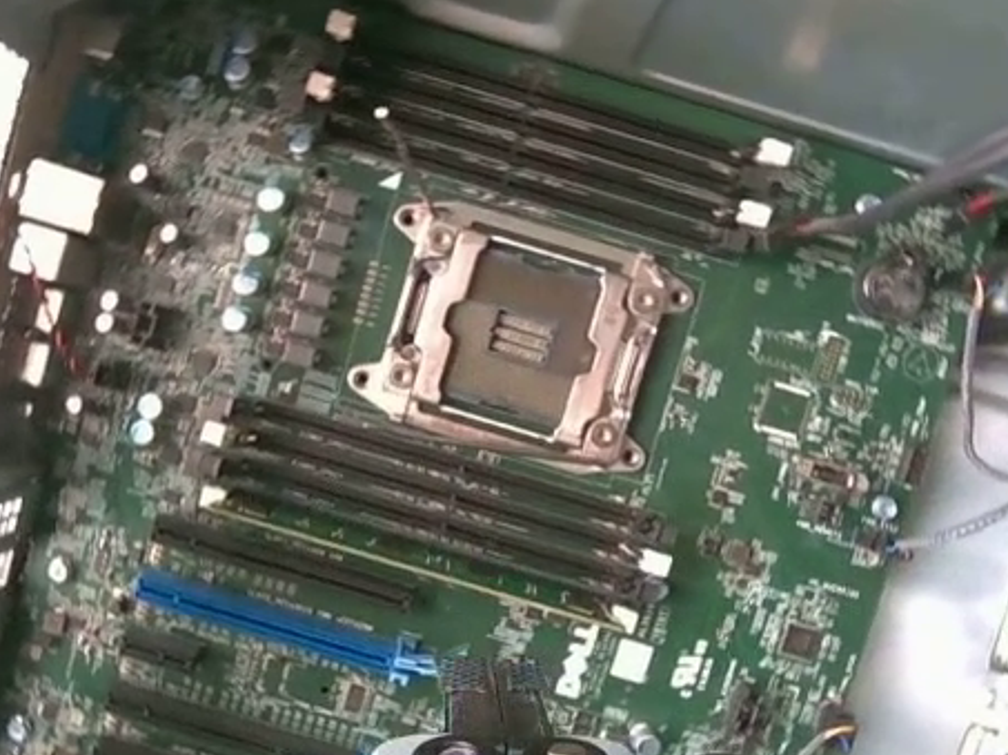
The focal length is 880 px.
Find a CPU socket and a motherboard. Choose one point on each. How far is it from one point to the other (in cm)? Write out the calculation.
CPU socket: at (526, 321), depth ≈ 29.4 cm
Motherboard: at (461, 366), depth ≈ 29.4 cm
Gap across the image ≈ 2.6 cm
Depth gap = 29.4 - 29.4 = 0.0 cm
Total distance = sqrt(gap across the image^2 + depth gap^2) = sqrt(2.6^2 + 0.0^2) = 2.6 cm
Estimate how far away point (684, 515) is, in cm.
29.7
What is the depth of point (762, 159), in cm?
27.7
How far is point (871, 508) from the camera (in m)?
0.30
